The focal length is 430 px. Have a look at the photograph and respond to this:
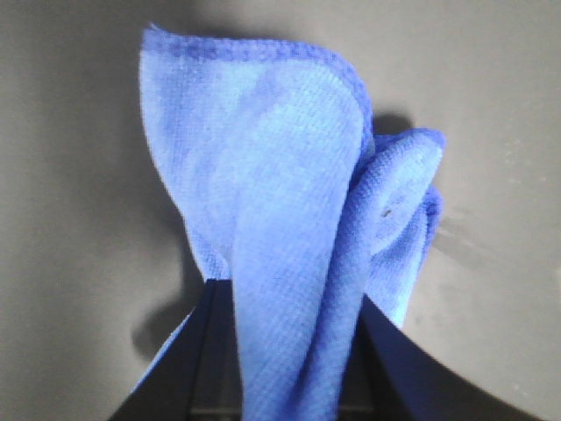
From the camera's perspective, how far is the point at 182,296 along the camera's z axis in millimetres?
159

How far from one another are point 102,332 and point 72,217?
0.144ft

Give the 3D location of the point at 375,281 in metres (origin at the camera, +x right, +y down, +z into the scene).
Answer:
(0.036, 0.032, 0.164)

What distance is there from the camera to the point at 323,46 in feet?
0.47

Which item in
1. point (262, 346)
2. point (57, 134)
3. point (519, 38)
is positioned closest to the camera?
point (262, 346)

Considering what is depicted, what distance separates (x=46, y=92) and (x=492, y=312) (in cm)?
19.5

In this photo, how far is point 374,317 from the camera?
94 mm

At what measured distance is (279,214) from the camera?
10.1 cm

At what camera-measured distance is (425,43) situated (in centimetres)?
14.7

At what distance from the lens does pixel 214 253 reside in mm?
159

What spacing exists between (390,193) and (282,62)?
51 millimetres

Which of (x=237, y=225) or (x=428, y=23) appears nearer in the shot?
(x=237, y=225)

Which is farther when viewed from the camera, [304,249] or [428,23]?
[428,23]

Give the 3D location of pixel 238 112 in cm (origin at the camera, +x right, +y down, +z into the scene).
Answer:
(-1.2, -2.5, 13.0)

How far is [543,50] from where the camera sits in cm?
16.8

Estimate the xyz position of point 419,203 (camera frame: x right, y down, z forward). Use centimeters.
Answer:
(4.8, 0.2, 15.1)

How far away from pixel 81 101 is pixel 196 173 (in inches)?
1.71

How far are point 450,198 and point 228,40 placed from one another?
0.10m

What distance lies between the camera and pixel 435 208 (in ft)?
0.54

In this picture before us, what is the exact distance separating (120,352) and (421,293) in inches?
4.62

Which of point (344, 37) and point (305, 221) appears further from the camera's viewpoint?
point (344, 37)

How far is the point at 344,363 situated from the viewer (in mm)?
85

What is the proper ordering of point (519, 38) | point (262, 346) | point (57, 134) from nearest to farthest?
point (262, 346) → point (57, 134) → point (519, 38)
